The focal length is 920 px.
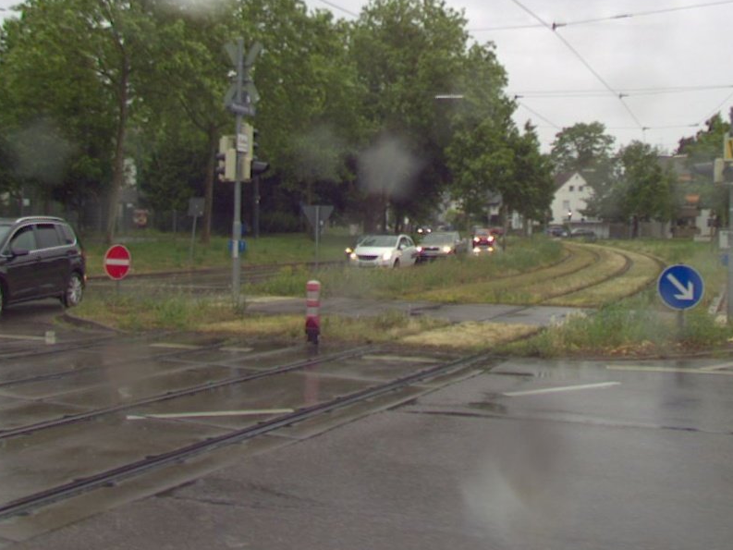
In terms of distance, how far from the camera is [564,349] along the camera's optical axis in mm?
11513

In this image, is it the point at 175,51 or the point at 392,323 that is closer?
the point at 392,323

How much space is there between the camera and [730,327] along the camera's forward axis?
1396 cm

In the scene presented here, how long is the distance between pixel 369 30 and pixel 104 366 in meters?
45.5

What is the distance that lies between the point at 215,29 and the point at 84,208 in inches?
772

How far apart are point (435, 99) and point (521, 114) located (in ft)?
43.5

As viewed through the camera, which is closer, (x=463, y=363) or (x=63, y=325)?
(x=463, y=363)

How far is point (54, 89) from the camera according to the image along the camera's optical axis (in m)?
37.2

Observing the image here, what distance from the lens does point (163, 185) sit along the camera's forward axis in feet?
183

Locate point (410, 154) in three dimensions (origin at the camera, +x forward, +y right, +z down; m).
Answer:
(62.49, 3.04, -7.97)

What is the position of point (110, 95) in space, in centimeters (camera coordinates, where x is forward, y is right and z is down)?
(3437, -965, -658)

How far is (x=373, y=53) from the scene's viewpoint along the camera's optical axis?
55716 millimetres

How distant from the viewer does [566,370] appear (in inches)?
464

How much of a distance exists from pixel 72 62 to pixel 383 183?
3092 centimetres

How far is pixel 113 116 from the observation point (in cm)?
3636

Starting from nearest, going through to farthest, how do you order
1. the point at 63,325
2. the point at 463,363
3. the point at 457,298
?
1. the point at 463,363
2. the point at 63,325
3. the point at 457,298

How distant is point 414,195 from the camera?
7496cm

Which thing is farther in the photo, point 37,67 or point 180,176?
point 180,176

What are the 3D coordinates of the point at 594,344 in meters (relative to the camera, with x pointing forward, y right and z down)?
(12.39, 3.05, 0.89)

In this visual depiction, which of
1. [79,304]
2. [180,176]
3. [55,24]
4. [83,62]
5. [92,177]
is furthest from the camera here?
[180,176]

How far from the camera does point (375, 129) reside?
53622 mm

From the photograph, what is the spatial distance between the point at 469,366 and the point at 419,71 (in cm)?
4407

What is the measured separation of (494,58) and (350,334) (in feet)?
150
